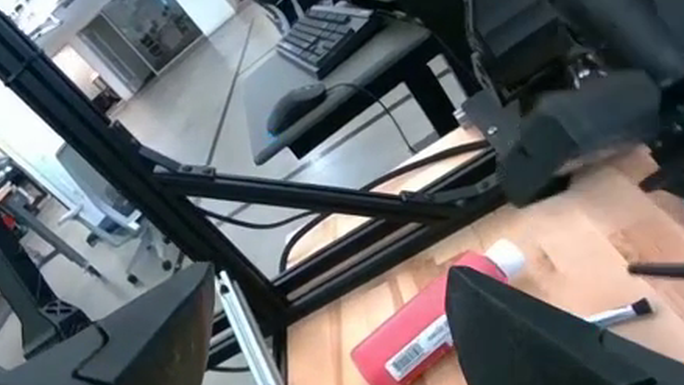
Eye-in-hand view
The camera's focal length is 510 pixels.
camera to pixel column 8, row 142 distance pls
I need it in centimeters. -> roughly 341.1 centimeters
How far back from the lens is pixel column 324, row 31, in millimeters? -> roughly 1044 millimeters
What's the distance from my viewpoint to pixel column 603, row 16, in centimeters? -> roughly 20.5 centimeters
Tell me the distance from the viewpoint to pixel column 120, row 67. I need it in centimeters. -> roughly 492.4 centimeters
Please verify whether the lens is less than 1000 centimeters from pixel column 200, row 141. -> yes
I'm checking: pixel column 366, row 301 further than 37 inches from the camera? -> no
